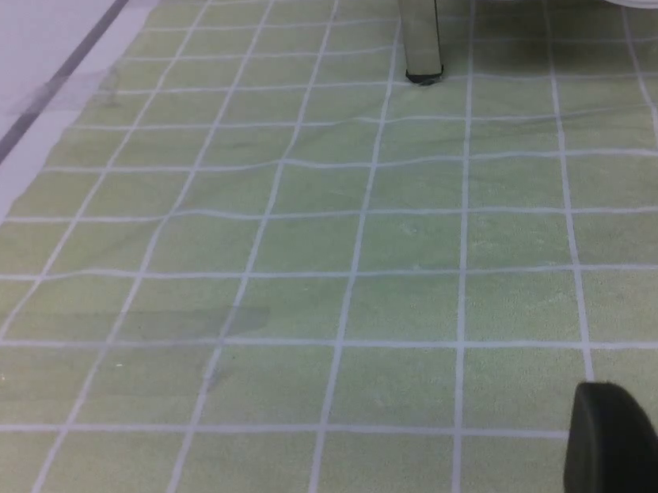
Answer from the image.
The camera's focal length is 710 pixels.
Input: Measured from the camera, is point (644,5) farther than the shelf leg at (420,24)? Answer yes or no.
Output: no
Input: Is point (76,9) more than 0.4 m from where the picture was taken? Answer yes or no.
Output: yes
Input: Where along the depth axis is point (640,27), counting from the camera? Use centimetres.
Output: About 43.0 cm.
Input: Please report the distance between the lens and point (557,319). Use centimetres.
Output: I'd estimate 27.5 cm.
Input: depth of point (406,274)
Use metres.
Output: That's 0.307 m.
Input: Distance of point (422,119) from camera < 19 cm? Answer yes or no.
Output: no
